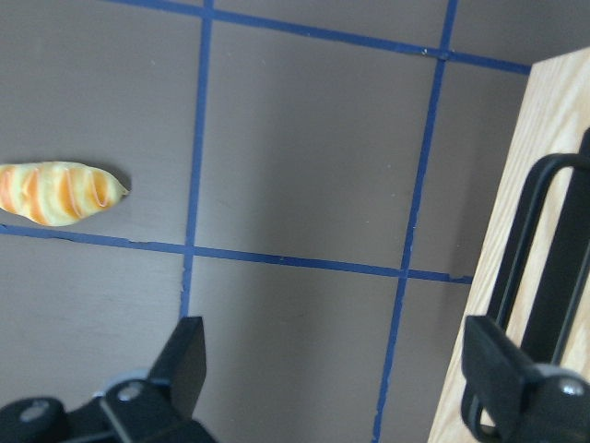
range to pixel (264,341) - 48.9 centimeters
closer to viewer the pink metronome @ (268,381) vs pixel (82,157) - Not in view
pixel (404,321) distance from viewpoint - 49.9 centimeters
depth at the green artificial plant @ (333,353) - Not found
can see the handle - Yes
